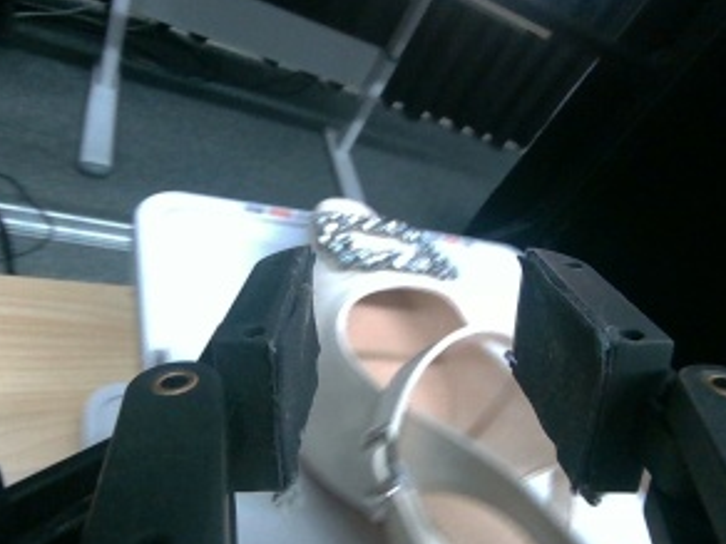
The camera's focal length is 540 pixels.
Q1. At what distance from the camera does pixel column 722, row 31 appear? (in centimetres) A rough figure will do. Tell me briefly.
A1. I'd say 109 centimetres.

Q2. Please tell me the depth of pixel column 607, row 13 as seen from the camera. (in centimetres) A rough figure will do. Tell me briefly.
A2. It's about 192 centimetres away.

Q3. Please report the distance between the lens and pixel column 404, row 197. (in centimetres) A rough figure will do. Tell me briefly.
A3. About 196 centimetres.

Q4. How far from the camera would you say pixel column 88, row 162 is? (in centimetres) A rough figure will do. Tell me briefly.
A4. The camera is 130 centimetres from pixel column 88, row 162.

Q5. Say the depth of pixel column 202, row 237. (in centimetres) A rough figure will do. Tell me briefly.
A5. Close to 23 centimetres.

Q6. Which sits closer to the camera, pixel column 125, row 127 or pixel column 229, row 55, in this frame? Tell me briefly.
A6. Pixel column 125, row 127 is closer.

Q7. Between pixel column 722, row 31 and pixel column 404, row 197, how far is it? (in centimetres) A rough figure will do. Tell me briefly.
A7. Just about 107 centimetres.

